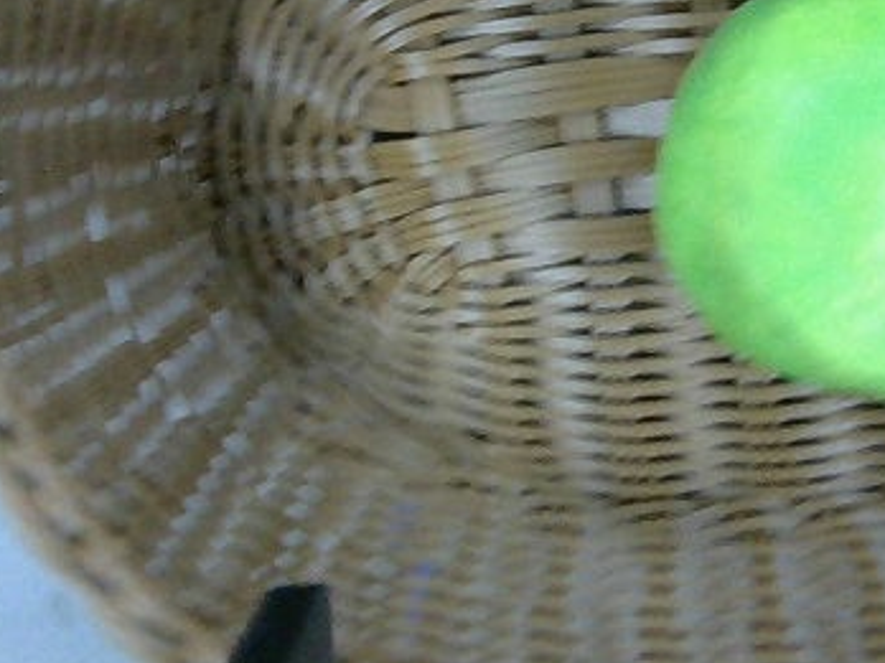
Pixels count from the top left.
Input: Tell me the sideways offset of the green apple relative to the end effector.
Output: 33 mm right.
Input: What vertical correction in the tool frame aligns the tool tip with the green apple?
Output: 53 mm up.
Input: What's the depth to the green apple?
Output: 187 mm.
